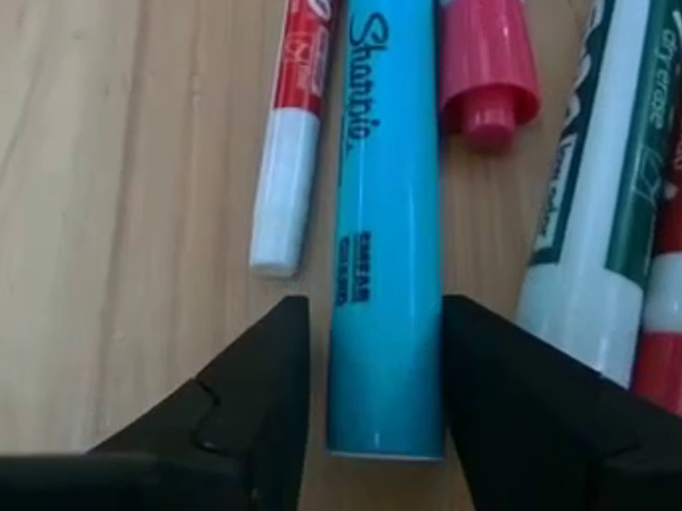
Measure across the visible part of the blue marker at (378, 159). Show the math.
Real span ~ 1.6 cm
Opposite edges: (341, 159), (436, 159)
Apparent span = 436 - 341 = 95 px
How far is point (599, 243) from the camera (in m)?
0.100
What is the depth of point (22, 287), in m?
0.121
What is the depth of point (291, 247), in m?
0.112
